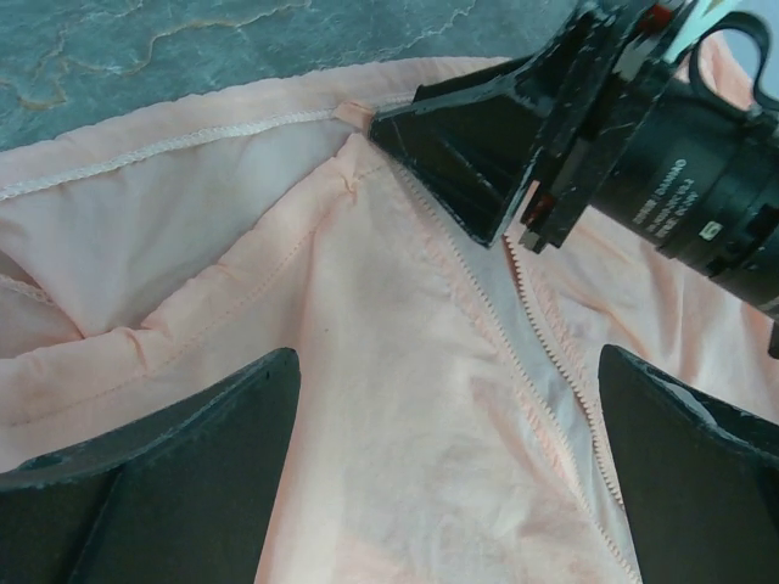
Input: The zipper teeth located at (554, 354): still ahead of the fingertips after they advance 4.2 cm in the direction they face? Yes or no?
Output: yes
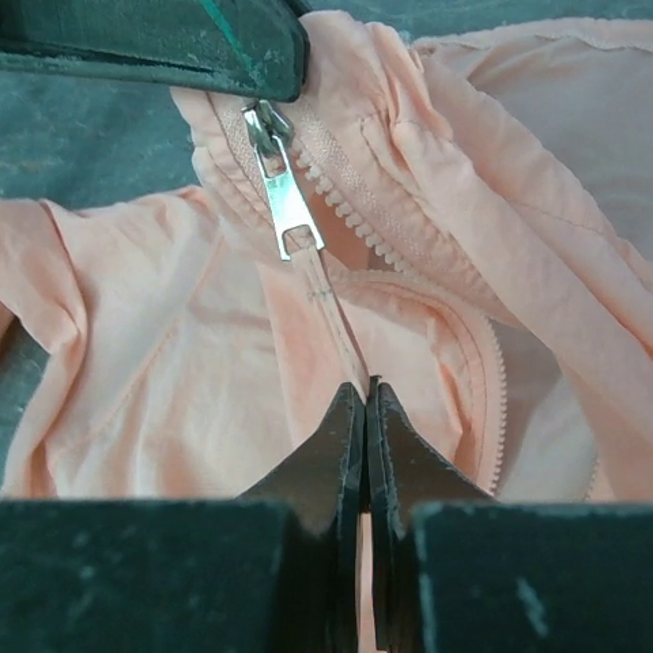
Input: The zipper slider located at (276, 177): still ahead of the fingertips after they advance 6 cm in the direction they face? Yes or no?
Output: no
